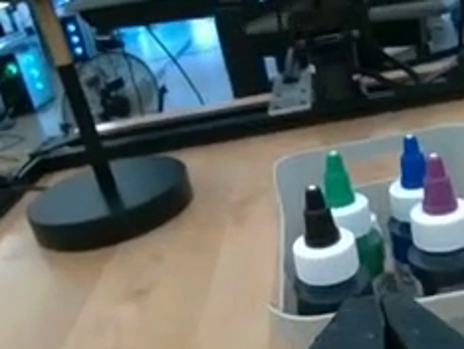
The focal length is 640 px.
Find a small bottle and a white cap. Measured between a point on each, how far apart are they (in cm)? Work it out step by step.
Small bottle: at (332, 280), depth ≈ 27.1 cm
White cap: at (441, 231), depth ≈ 27.7 cm
Offset across the image ≈ 5.1 cm
Depth offset = 27.7 − 27.1 = 0.6 cm
Straight-line distance = √(offset across the image² + depth offset²) = √(5.1² + 0.6²) = 5.1 cm
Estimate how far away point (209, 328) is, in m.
0.42
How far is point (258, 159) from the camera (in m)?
0.69
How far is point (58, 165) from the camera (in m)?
0.77
